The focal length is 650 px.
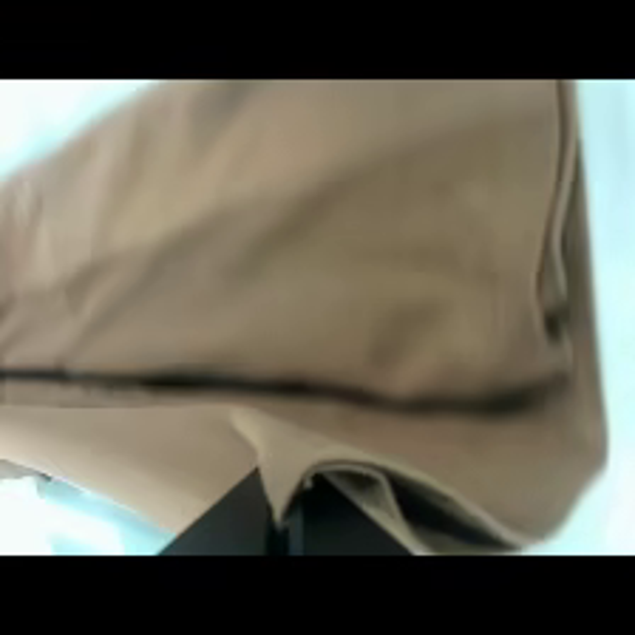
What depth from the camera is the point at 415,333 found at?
25.2 centimetres

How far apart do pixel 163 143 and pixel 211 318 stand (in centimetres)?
9.5

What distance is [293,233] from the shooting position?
0.282 m

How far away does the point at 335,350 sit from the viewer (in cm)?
27.7

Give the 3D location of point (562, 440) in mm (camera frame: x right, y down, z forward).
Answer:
(98, 30, 222)

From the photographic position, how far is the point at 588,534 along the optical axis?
0.220 meters

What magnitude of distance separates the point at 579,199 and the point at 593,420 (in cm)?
7.1

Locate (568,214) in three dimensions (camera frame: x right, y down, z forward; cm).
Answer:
(9.3, -4.4, 20.7)

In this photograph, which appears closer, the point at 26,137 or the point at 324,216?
the point at 324,216

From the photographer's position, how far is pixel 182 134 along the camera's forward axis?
32.3cm

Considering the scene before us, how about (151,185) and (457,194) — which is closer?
(457,194)

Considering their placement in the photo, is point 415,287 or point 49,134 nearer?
point 415,287

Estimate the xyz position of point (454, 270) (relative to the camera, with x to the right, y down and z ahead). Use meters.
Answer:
(0.066, -0.030, 0.241)

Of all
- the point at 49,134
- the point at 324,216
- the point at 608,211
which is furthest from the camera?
the point at 49,134

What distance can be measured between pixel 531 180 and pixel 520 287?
0.036 metres

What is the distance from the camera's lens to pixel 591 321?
0.208 metres

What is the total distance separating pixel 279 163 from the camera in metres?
0.280

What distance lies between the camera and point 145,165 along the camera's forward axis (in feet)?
1.130

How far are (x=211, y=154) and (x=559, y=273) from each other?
0.172 m

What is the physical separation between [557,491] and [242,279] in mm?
161

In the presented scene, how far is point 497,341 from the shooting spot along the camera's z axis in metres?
0.230

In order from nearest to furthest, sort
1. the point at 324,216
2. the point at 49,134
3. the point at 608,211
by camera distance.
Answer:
the point at 608,211
the point at 324,216
the point at 49,134

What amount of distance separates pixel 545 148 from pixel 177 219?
178 millimetres
